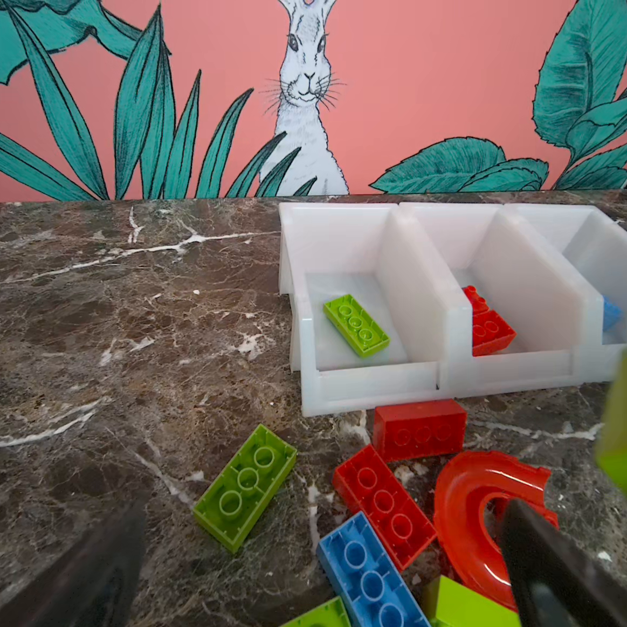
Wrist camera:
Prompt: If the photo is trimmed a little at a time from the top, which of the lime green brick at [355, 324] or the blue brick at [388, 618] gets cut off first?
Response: the lime green brick

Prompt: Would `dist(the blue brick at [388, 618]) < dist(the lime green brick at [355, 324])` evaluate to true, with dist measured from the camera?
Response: yes

